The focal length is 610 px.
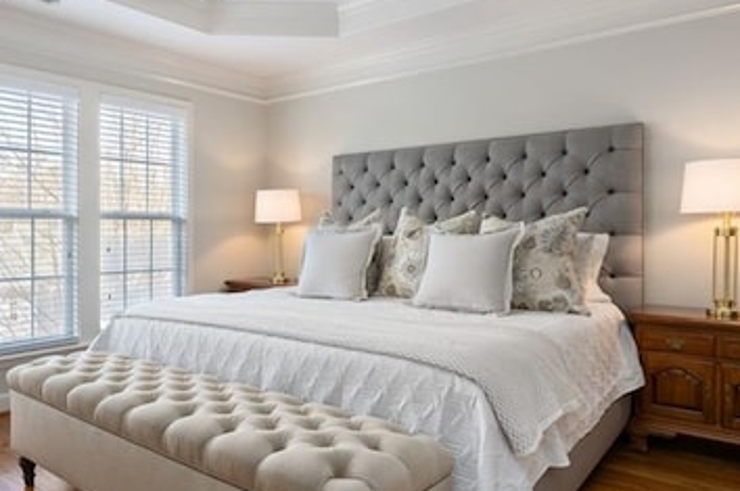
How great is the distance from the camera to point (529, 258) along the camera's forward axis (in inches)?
129

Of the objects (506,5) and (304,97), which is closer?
(506,5)

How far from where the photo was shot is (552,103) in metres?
4.09

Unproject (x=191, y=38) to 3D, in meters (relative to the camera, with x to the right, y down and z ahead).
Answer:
(-1.25, -1.45, 4.05)

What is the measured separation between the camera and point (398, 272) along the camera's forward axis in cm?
365

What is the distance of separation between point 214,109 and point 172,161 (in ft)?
2.03

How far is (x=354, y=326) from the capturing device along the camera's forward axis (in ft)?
8.32

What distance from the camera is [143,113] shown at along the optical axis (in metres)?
4.35

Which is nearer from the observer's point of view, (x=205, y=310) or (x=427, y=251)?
(x=205, y=310)

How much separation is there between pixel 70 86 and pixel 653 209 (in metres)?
3.69

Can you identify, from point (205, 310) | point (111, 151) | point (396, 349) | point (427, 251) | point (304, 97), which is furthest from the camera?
point (304, 97)

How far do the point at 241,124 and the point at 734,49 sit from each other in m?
3.39

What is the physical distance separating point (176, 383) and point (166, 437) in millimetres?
483

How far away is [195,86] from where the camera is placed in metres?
4.73

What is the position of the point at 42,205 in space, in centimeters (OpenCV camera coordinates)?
(-217, -26, 370)

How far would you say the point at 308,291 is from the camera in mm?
3594

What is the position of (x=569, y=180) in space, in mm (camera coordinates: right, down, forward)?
(1143, -393, 3927)

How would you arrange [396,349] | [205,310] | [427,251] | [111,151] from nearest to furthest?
[396,349] → [205,310] → [427,251] → [111,151]

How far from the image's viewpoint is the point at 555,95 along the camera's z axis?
4.08 m

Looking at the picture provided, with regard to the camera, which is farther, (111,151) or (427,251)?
(111,151)

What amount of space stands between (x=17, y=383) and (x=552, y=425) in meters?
2.15

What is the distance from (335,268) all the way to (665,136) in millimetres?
1980

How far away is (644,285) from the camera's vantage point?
3855 millimetres
